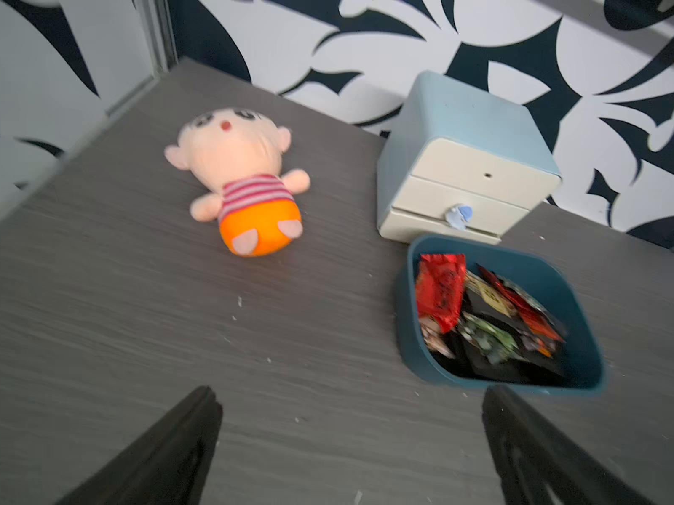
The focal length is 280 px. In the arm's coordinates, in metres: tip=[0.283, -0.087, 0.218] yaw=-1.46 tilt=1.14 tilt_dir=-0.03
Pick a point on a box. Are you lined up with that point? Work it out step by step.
Box: pixel (407, 333)
Spot straight below the gripper: (277, 448)
Error right in the image ≈ 0.119 m
Error up in the image ≈ 0.096 m
Image right, in the arm's axes = (cos(yaw), sin(yaw)) = (cos(-1.46), sin(-1.46)) = (0.111, -0.994)
Image up, in the arm's axes = (-sin(yaw), cos(yaw)) = (0.994, 0.111)
Move = error right * image right + error up * image up = 0.119 * (0.111, -0.994) + 0.096 * (0.994, 0.111) = (0.109, -0.108) m
New position = tip + move = (0.283, -0.087) + (0.109, -0.108) = (0.392, -0.195) m
Distance to move = sqrt(0.109^2 + (-0.108)^2) = 0.153 m
Lined up (within 0.02 m)? 0.153 >= 0.02, so no
